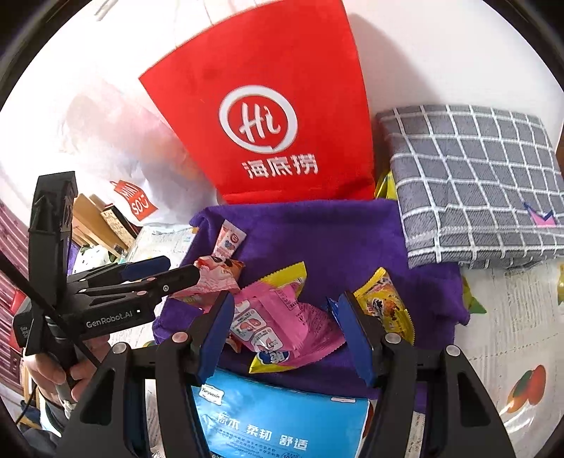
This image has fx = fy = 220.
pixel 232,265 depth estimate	10.1 inches
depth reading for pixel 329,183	10.0 inches
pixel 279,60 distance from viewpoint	5.5 inches
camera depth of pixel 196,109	7.6 inches
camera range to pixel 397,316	5.6 inches
